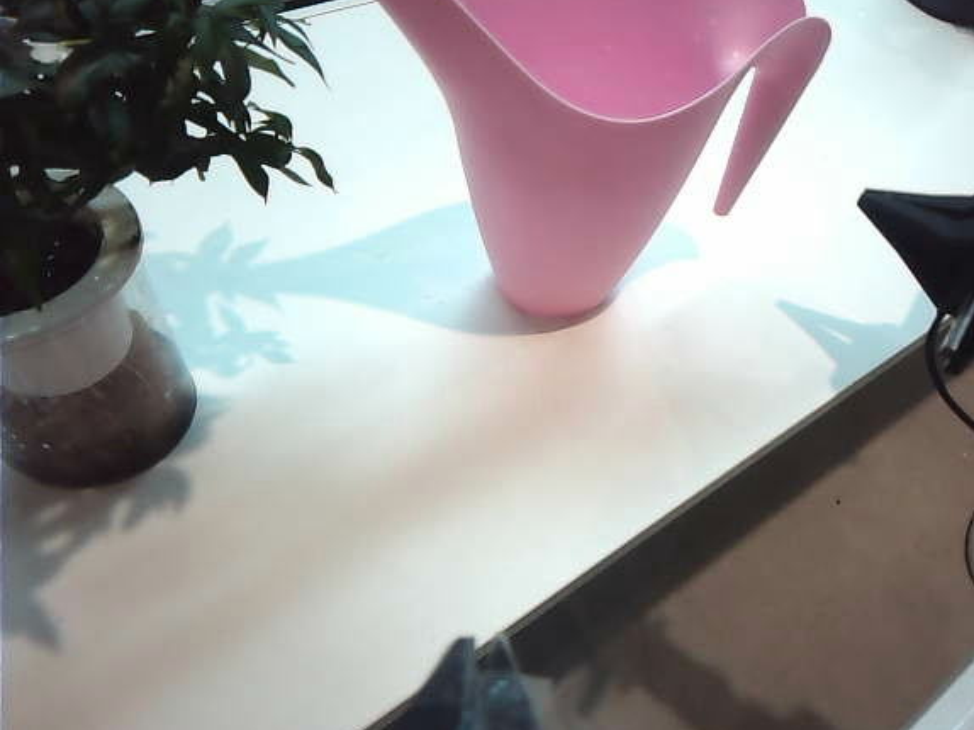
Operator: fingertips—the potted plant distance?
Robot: Approx. 21.1 cm.
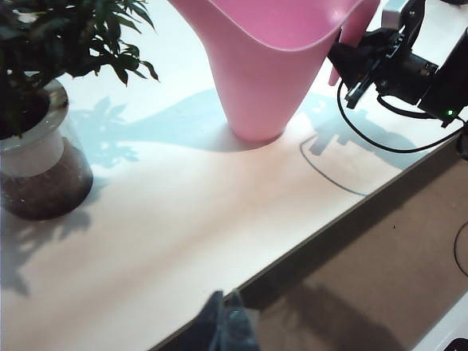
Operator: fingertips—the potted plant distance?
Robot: Approx. 20.9 cm.
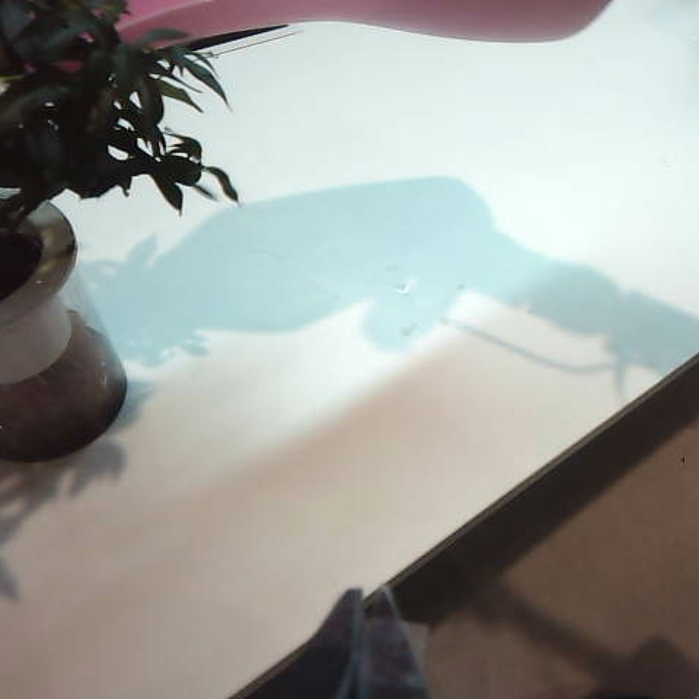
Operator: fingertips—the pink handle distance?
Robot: Approx. 39.3 cm.
